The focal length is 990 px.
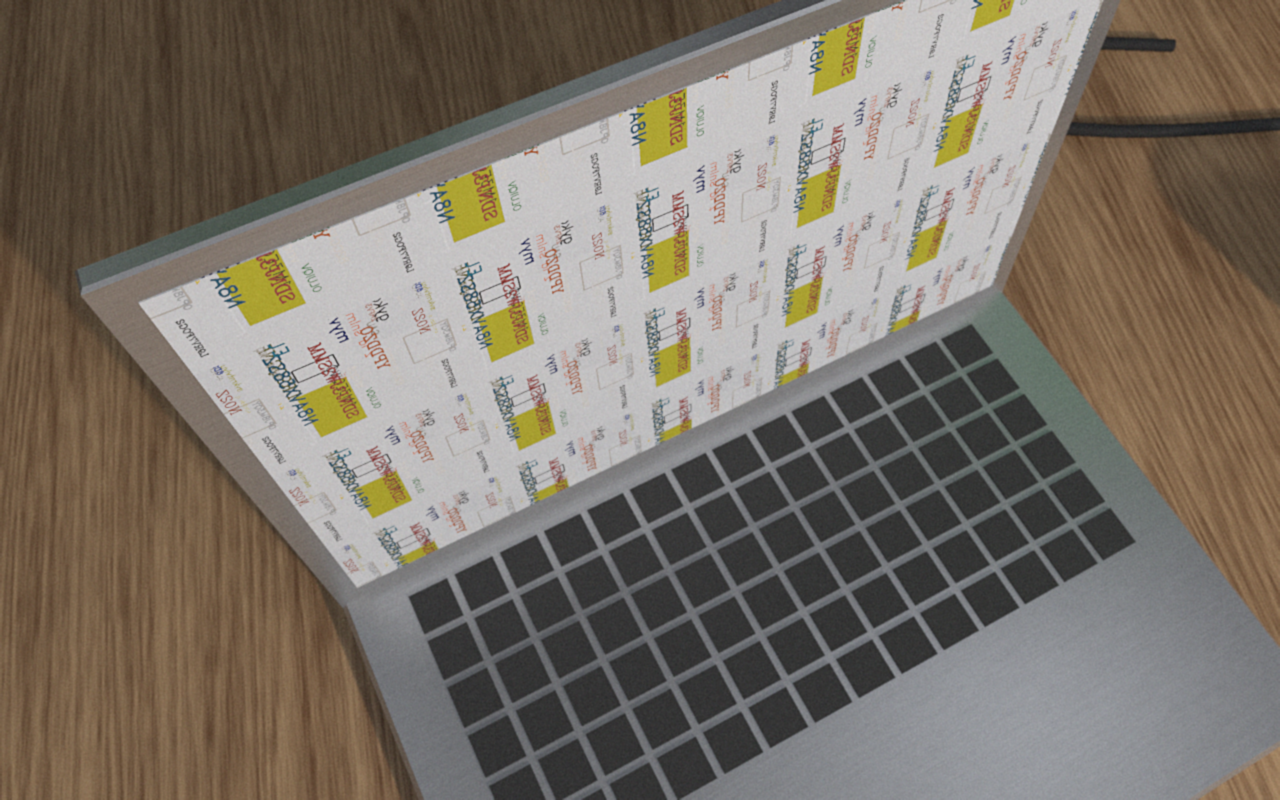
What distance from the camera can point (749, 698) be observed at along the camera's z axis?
1.198ft

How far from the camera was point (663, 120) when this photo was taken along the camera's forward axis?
0.262m

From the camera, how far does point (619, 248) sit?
294 mm

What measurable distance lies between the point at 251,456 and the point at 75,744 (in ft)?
0.546

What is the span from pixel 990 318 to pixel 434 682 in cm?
27.8

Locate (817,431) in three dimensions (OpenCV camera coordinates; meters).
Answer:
(0.073, 0.013, 0.410)

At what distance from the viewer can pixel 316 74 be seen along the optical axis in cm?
50.5

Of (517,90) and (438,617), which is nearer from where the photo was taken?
(438,617)

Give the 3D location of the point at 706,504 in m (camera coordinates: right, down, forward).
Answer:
(0.027, 0.042, 0.396)

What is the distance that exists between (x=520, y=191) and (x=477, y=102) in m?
0.264

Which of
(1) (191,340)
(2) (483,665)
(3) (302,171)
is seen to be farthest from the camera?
(3) (302,171)

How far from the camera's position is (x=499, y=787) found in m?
0.350

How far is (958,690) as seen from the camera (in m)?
0.368

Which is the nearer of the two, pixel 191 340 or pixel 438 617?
pixel 191 340

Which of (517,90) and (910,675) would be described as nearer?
(910,675)

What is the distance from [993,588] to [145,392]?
0.361m

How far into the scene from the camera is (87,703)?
372mm

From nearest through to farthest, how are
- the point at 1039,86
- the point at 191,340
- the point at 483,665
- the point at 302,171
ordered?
1. the point at 191,340
2. the point at 1039,86
3. the point at 483,665
4. the point at 302,171

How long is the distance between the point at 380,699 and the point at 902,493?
216mm

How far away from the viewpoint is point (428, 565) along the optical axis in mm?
385

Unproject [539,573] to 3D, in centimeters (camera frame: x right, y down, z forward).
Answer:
(-3.9, 6.7, 38.3)

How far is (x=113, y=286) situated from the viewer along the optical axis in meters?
0.221

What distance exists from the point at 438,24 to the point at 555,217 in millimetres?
301
